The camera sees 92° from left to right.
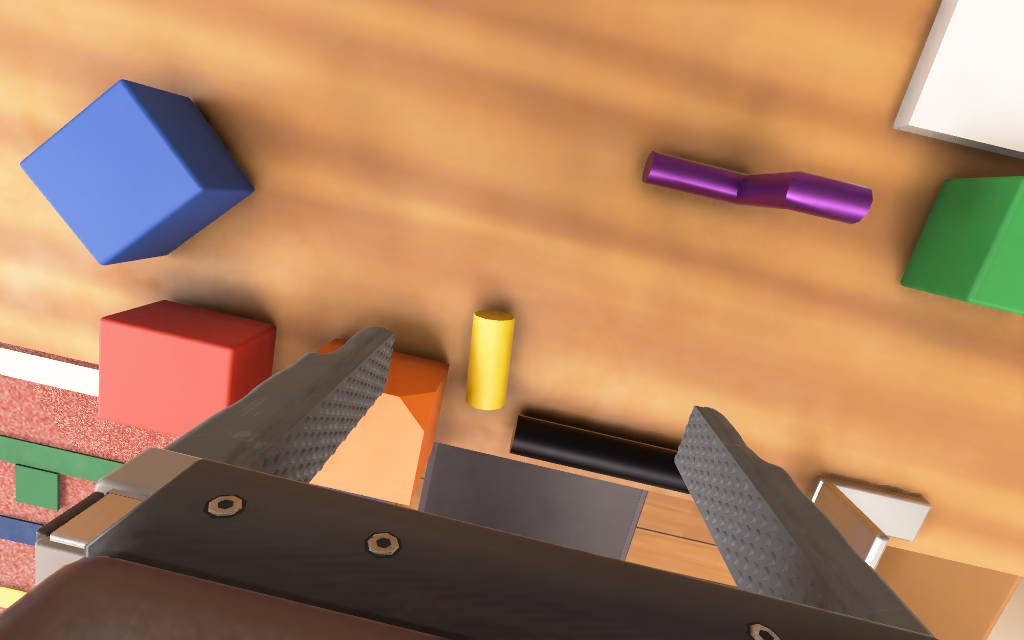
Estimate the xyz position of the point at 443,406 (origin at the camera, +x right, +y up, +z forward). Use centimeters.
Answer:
(-3.6, -4.6, 26.2)

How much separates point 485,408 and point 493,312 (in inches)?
1.84

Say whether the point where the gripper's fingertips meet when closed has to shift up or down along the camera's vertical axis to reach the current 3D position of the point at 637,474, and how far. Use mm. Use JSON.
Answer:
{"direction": "down", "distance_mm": 48}

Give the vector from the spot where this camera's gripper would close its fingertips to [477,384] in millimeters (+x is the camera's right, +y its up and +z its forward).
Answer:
(-26, -2, 55)

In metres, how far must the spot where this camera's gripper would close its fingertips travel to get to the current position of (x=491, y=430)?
0.089

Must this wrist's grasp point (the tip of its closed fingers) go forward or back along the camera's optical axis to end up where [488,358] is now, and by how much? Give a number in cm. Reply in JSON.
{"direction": "forward", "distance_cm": 5.1}

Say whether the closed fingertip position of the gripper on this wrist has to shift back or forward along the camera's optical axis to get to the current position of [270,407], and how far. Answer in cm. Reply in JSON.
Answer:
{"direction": "back", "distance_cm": 7.4}

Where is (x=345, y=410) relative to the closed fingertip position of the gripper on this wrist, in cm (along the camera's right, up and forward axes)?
(-5.6, 0.3, -4.4)

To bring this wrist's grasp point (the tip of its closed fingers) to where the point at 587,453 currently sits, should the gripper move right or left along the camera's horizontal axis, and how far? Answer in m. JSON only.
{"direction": "right", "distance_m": 0.028}

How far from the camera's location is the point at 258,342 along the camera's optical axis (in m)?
0.239

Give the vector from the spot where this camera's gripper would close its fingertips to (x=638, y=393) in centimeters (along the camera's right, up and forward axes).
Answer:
(5.6, -0.9, 7.2)

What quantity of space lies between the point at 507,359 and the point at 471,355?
0.69 inches

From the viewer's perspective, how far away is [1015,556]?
0.268 metres

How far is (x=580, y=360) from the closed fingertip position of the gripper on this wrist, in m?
0.074

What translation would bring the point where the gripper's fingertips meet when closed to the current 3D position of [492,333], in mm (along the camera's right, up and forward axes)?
(-18, 22, 48)

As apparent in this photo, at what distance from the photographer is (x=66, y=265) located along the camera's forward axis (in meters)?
0.253

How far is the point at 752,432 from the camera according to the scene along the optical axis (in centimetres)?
25.8

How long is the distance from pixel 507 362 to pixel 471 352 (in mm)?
18

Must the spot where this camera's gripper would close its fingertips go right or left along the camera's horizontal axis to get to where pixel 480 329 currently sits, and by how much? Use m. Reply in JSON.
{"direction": "left", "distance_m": 0.024}

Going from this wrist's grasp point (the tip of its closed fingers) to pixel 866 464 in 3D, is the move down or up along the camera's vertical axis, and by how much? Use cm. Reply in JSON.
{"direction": "down", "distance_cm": 4.7}
